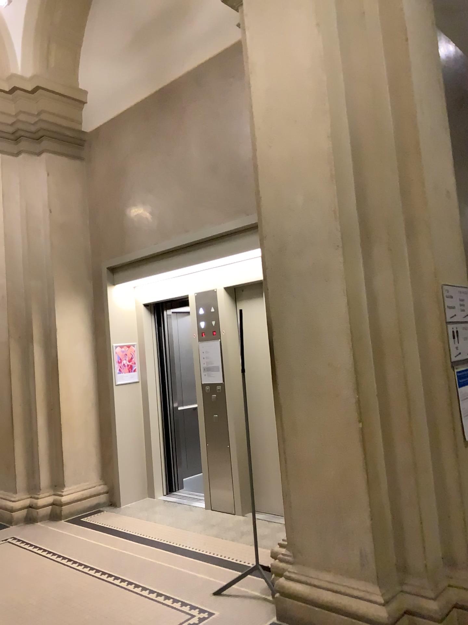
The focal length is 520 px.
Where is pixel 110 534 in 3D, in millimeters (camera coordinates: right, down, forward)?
(-1094, 2029, 4605)

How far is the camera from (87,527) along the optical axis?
192 inches

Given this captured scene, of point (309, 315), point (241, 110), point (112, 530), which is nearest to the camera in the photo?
point (309, 315)

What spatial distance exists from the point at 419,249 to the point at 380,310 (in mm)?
404

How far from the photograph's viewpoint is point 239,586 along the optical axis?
135 inches

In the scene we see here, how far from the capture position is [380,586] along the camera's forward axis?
2.68 metres

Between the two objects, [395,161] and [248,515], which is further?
[248,515]

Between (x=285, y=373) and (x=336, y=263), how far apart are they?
699mm

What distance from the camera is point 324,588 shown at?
9.10 ft

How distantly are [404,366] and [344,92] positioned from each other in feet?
5.18

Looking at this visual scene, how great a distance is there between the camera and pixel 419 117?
301 centimetres

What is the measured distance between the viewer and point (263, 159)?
3.15m

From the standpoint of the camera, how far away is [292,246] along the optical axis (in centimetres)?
302

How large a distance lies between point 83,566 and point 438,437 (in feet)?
9.17

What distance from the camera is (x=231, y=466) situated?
16.0 ft

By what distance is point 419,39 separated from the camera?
3.05m

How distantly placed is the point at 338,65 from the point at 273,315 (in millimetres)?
1474

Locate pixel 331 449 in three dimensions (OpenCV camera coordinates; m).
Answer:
(0.54, 0.79, 2.85)

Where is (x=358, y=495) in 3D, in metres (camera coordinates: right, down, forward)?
(0.66, 0.99, 2.71)

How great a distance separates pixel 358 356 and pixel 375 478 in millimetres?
659

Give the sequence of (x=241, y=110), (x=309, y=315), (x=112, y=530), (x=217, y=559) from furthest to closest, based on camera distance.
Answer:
(x=112, y=530), (x=241, y=110), (x=217, y=559), (x=309, y=315)

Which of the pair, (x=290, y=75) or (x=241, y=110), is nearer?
(x=290, y=75)

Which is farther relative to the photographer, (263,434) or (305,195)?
(263,434)
